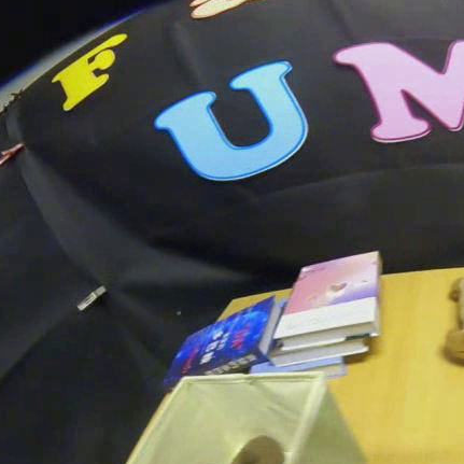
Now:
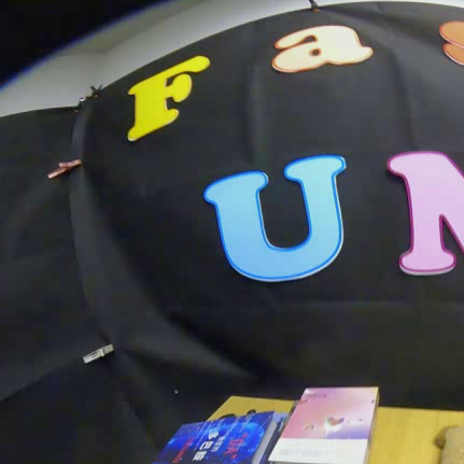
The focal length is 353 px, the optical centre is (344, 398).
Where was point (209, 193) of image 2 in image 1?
[159, 121]
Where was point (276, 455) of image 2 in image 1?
[281, 332]
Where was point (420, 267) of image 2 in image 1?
[394, 135]
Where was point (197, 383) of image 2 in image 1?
[197, 299]
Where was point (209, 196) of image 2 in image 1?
[160, 124]
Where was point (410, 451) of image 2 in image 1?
[425, 311]
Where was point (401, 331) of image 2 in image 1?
[389, 199]
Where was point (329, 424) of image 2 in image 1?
[332, 291]
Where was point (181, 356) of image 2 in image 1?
[174, 277]
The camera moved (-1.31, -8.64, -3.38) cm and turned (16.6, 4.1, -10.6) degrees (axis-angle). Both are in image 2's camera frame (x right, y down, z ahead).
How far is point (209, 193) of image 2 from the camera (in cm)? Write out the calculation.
Same point in image 1: (159, 121)
Lens distortion: too large to triangulate
Depth by eye: about 67.2 cm
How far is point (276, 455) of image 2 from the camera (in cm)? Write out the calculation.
Same point in image 1: (281, 332)
Lens distortion: too large to triangulate
Depth by eye: about 56.9 cm
